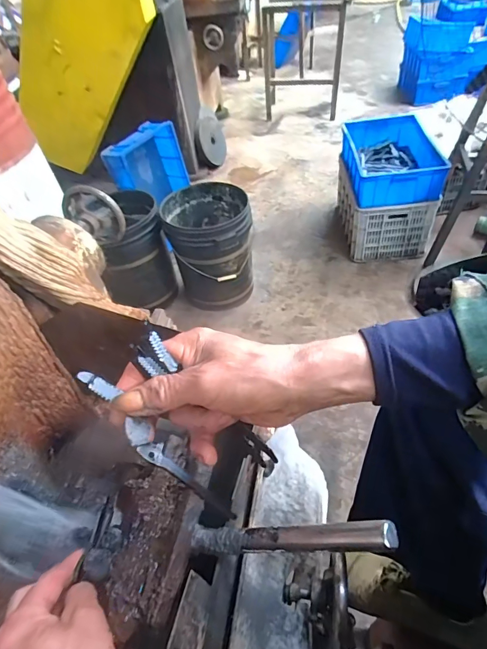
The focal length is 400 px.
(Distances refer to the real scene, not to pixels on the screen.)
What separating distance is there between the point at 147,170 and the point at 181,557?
2310mm

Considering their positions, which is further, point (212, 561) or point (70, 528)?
point (70, 528)

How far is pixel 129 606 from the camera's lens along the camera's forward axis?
0.984 feet

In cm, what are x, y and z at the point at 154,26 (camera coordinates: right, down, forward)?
(-47.1, -158.7, 233.9)

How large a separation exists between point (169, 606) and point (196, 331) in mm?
220

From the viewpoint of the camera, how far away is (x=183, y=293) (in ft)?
6.612

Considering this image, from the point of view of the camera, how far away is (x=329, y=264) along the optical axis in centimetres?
207.1

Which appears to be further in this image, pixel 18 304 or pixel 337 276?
pixel 337 276

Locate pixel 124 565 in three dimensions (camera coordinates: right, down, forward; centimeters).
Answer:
(-9.9, 20.1, 32.0)

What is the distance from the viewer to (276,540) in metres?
0.298

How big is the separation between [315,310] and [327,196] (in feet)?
3.381

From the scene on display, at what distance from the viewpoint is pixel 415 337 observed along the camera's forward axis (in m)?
0.277

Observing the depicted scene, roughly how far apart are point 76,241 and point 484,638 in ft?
2.724

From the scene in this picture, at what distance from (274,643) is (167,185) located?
2365 mm

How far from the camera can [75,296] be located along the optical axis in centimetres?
52.0

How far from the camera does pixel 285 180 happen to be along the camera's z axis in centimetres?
279.0

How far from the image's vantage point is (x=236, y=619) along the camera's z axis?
36.1 cm

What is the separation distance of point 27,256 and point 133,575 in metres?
0.363

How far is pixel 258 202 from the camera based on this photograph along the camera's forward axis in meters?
2.581

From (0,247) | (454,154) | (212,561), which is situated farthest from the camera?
(454,154)

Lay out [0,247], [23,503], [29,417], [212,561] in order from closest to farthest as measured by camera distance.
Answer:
[212,561] < [23,503] < [0,247] < [29,417]

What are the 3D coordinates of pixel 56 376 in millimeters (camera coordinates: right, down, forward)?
(-254, 73, 551)

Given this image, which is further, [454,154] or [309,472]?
[454,154]
